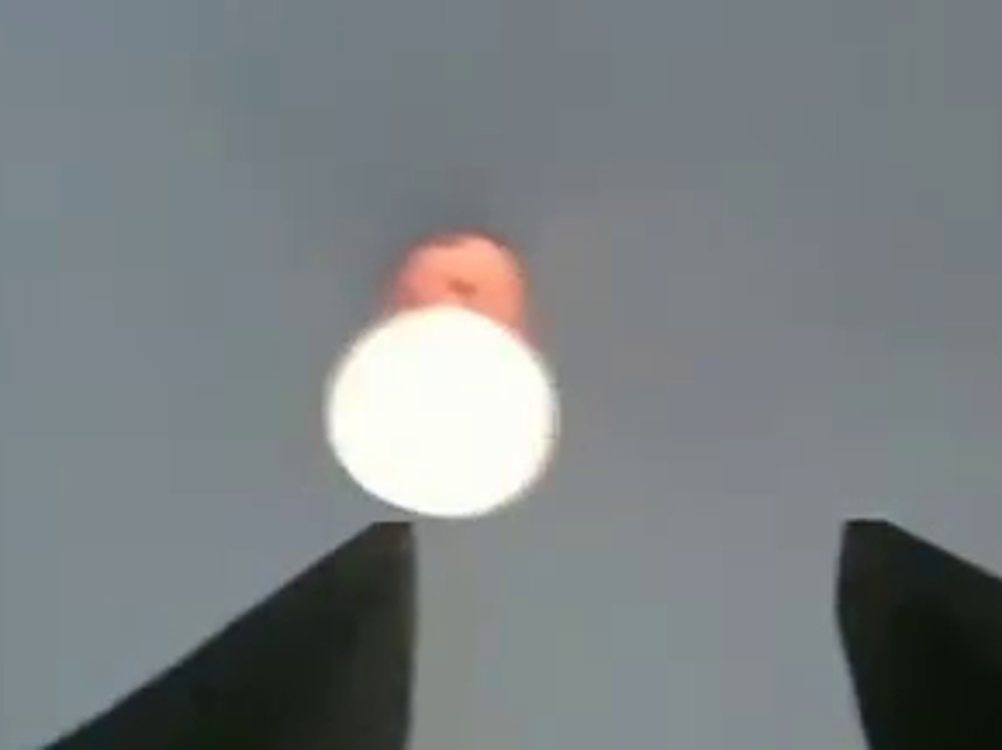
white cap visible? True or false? true
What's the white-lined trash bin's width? I can't see the white-lined trash bin here.
